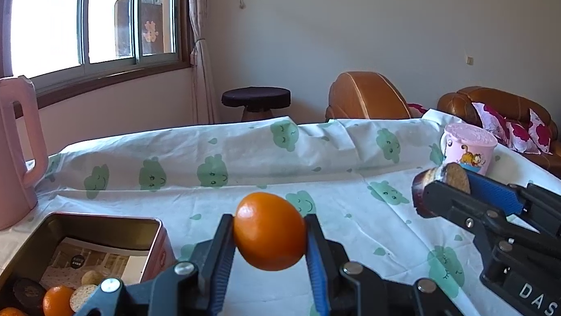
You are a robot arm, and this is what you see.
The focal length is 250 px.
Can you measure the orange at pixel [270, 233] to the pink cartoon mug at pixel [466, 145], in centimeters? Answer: It's about 35.5 cm.
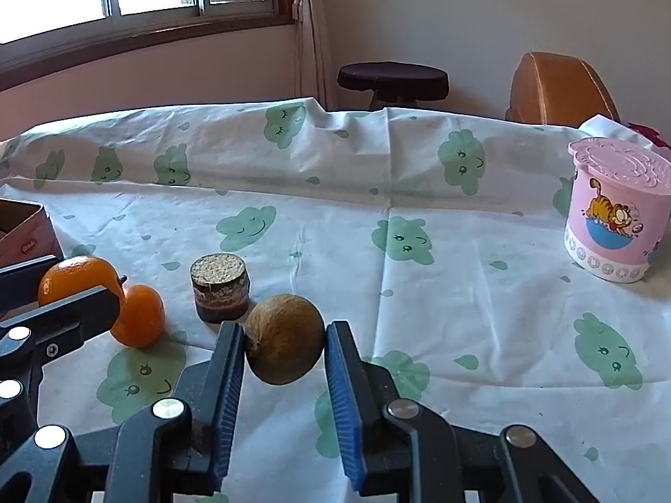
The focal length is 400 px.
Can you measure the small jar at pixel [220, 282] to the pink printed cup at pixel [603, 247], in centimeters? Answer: It's about 26.5 cm.
